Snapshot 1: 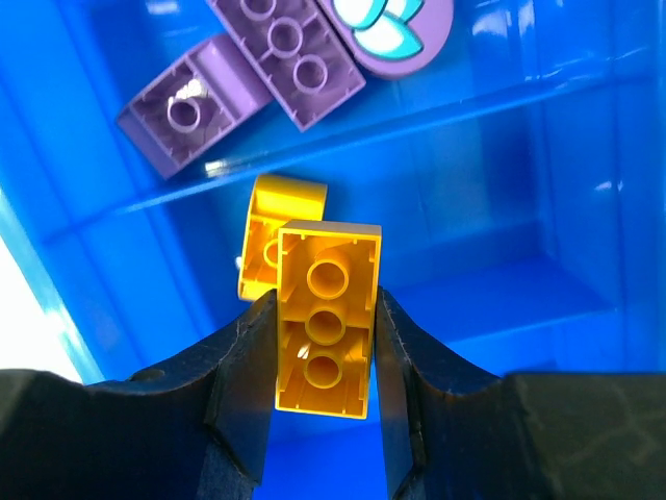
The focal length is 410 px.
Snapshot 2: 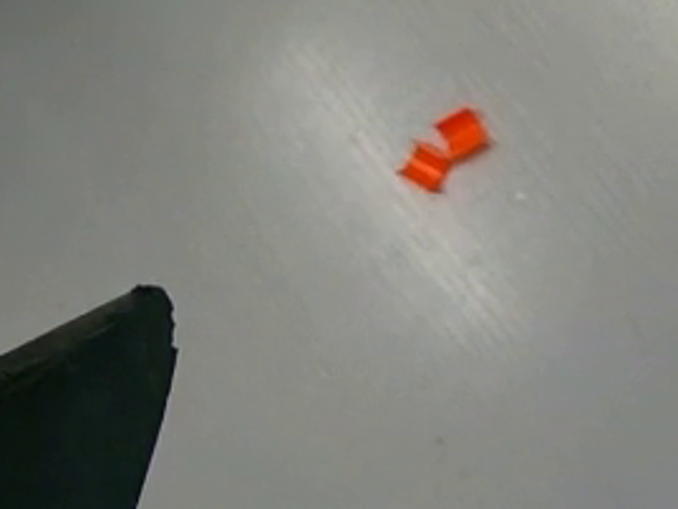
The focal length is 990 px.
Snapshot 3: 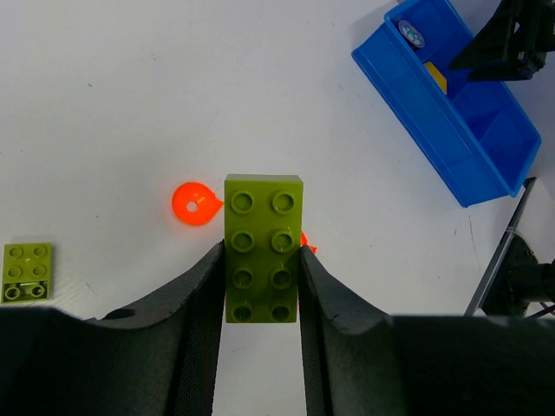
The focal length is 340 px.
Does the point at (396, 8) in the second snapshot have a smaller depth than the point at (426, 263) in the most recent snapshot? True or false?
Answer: true
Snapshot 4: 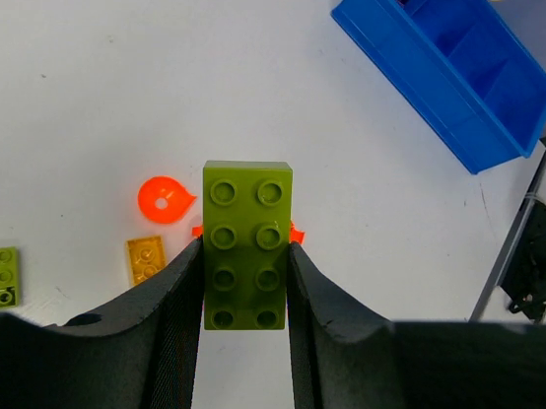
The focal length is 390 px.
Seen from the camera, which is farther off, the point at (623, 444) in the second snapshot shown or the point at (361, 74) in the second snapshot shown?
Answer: the point at (361, 74) in the second snapshot shown
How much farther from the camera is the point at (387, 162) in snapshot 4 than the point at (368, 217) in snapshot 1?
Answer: 33.5 centimetres
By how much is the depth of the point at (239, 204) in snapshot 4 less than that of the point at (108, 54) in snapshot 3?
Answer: 23.5 centimetres
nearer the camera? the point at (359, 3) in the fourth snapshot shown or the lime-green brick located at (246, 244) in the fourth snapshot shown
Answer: the lime-green brick located at (246, 244) in the fourth snapshot shown
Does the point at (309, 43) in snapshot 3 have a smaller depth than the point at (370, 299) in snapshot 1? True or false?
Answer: false
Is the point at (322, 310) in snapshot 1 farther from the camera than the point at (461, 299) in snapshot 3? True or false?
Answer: false
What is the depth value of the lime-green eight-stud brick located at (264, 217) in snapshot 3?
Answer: 13.5 centimetres
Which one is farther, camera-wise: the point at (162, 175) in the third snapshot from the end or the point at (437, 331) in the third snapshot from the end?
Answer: the point at (162, 175) in the third snapshot from the end
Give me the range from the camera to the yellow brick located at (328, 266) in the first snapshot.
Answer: 13.5 centimetres
